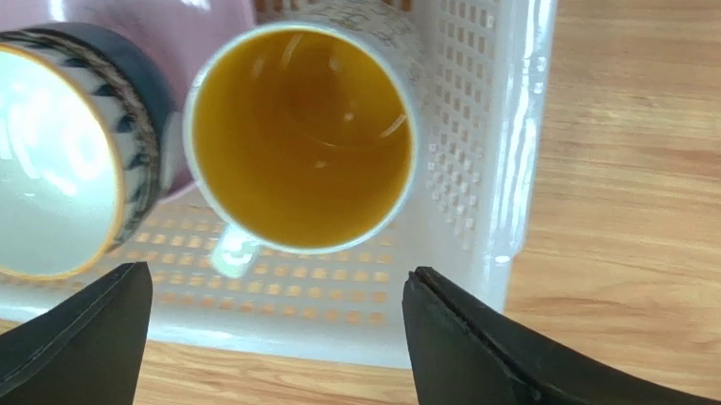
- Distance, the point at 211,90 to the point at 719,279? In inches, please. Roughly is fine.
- 12 inches
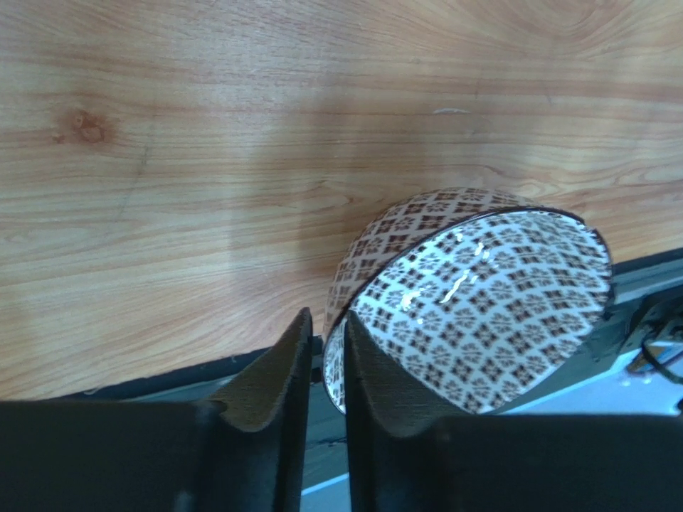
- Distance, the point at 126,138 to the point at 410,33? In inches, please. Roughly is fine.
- 4 inches
